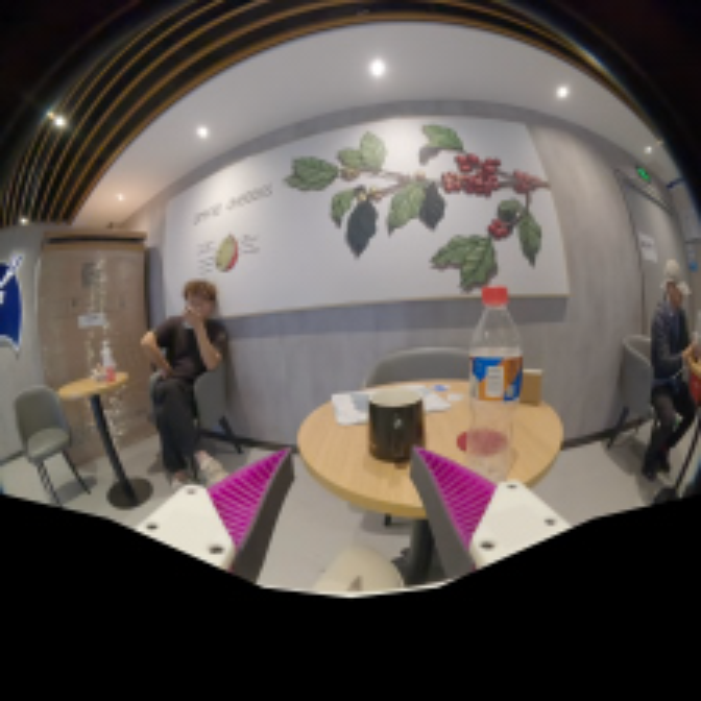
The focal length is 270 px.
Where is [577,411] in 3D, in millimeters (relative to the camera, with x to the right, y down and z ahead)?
(1462, 400, 1260)

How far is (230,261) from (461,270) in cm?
149.9

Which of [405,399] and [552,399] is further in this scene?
[552,399]

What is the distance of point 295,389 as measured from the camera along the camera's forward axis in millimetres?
1754

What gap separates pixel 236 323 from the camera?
1.80 meters

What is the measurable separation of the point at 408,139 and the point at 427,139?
4.55 inches

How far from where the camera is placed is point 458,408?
1.845 ft

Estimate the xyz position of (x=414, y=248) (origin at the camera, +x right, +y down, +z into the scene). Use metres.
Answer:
(0.344, -0.543, 1.382)

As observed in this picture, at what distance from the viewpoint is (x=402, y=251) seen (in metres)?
1.40

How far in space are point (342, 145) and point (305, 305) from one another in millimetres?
1073

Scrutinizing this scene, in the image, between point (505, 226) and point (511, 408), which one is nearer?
point (511, 408)

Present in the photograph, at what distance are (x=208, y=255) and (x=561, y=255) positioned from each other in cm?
237.3

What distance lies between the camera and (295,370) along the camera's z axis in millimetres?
1725

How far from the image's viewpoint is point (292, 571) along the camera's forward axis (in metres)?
0.82

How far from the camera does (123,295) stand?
1782 mm

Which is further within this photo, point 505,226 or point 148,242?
point 148,242

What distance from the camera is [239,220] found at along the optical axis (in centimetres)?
165.2

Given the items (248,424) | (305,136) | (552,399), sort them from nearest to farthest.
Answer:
1. (552,399)
2. (305,136)
3. (248,424)

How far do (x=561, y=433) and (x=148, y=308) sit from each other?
9.803 feet

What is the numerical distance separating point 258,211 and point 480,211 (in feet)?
4.57

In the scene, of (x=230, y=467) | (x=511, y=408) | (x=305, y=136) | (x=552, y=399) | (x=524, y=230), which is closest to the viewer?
(x=511, y=408)

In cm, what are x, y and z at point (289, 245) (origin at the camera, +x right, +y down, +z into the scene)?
(-37.7, -63.9, 157.6)

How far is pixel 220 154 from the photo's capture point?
64.41 inches
